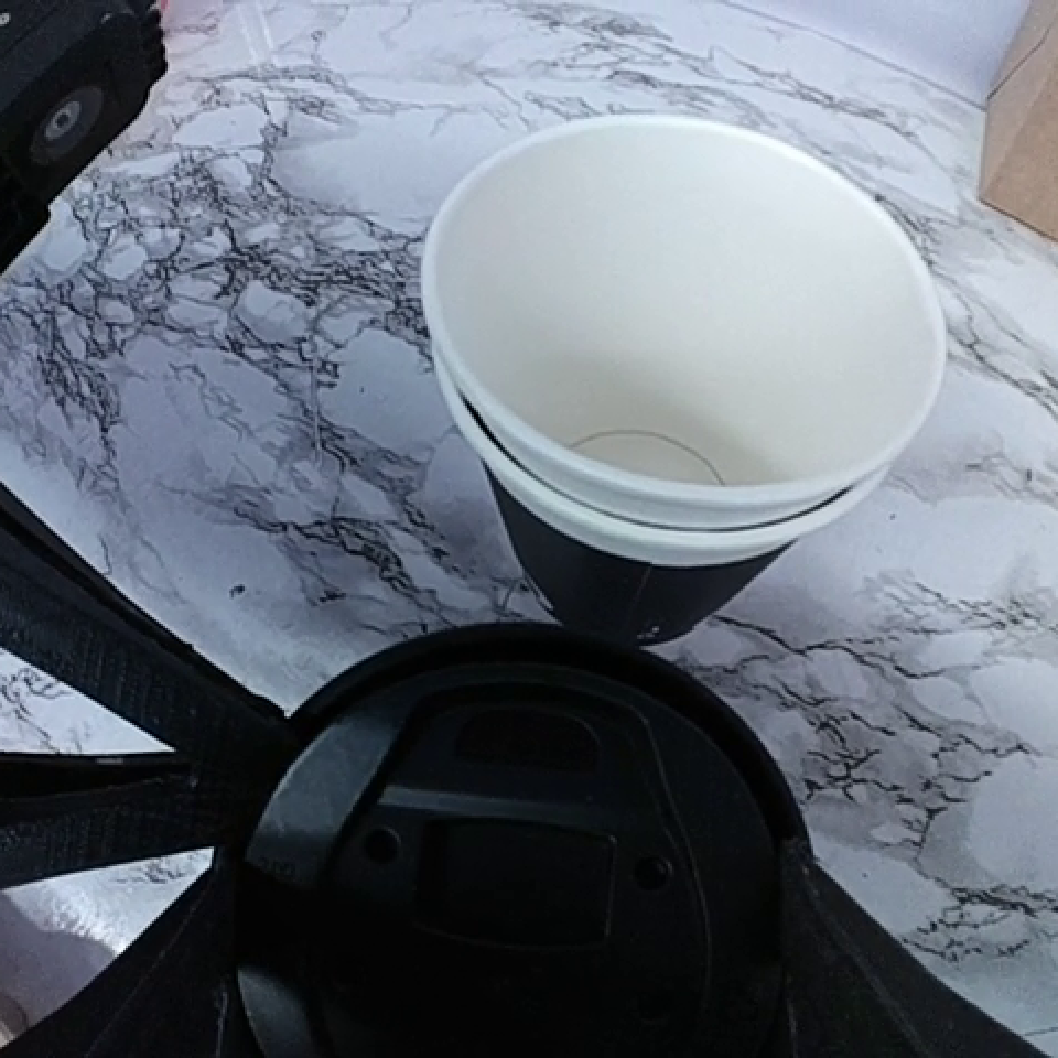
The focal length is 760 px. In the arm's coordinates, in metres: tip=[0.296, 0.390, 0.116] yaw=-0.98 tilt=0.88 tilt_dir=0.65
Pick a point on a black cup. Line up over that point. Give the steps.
Black cup: pixel (682, 600)
Going straight down, the gripper lands at: (504, 908)
Offset right in the image ≈ 0.037 m
Offset up in the image ≈ 0.060 m
Image right, in the arm's axes = (cos(yaw), sin(yaw)) = (cos(-0.98), sin(-0.98)) = (0.557, -0.830)
Image up, in the arm's axes = (-sin(yaw), cos(yaw)) = (0.830, 0.557)
Move = offset right * image right + offset up * image up = 0.037 * (0.557, -0.830) + 0.060 * (0.830, 0.557) = (0.070, 0.003) m
Target = tip + move = (0.296, 0.390) + (0.070, 0.003) = (0.366, 0.393) m
Distance to move = sqrt(0.070^2 + 0.003^2) = 0.070 m
Lined up already (within 0.02 m)? 0.070 >= 0.02, so no
